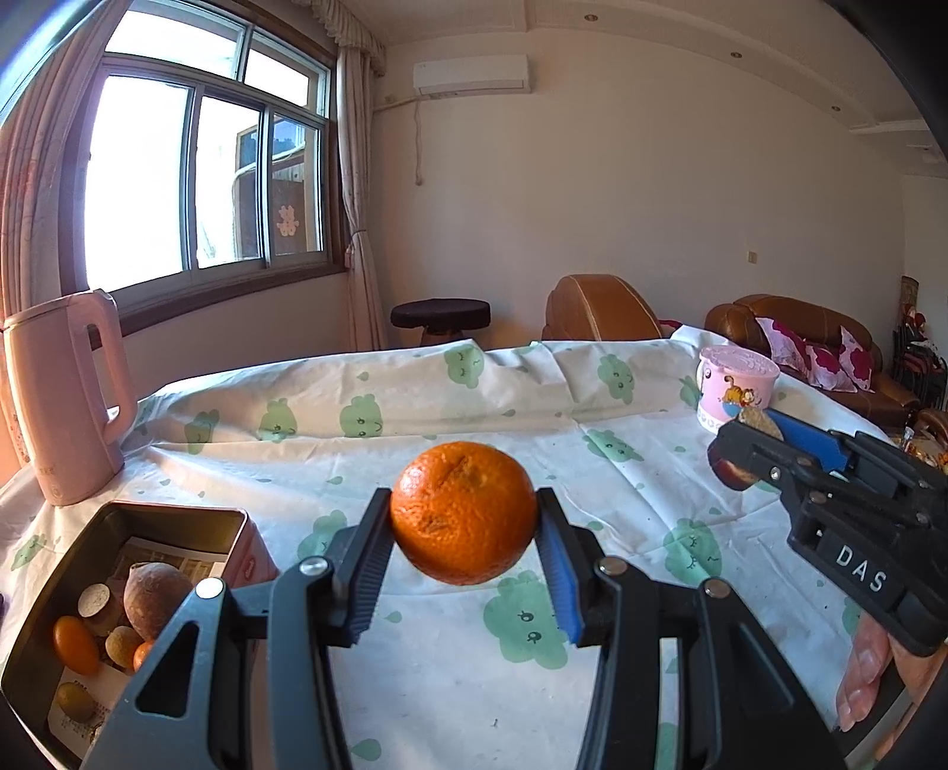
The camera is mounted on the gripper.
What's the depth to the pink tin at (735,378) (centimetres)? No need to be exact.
29 centimetres.

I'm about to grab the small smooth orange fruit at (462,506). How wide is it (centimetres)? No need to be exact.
4 centimetres.

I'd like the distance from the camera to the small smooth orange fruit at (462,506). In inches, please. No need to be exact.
4 inches.

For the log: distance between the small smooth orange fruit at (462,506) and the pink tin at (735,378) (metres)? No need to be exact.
0.35 metres.

